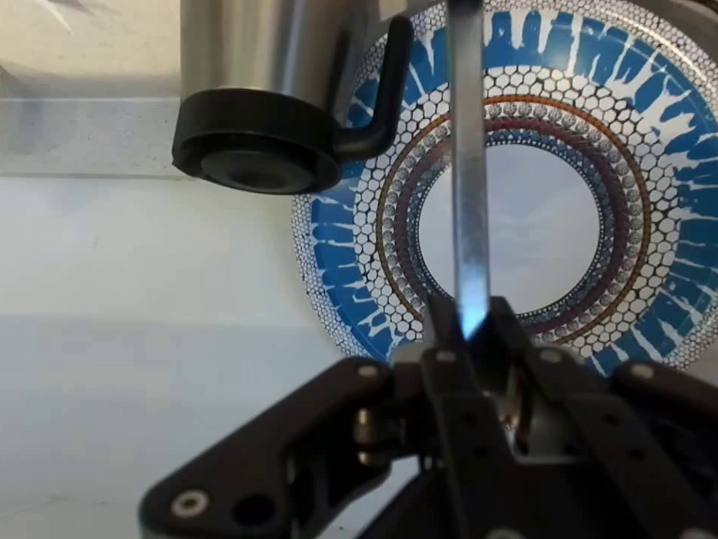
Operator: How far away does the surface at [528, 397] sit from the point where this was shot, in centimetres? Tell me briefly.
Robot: The surface at [528, 397] sits 12.3 cm from the camera.
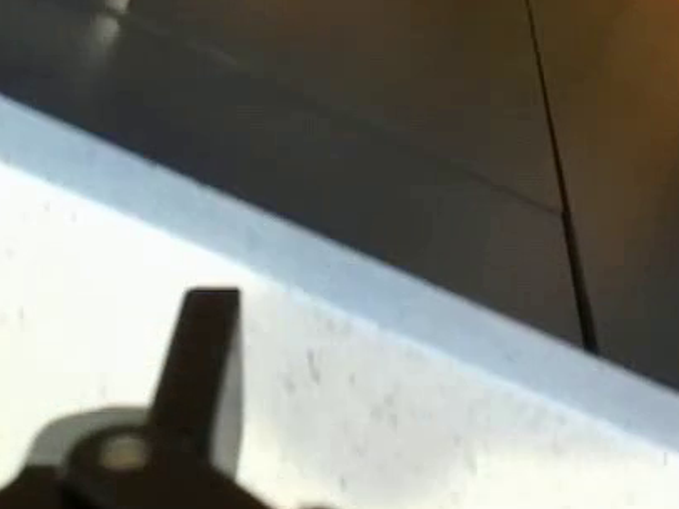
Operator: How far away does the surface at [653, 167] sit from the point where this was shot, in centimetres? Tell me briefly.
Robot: The surface at [653, 167] sits 68.7 cm from the camera.
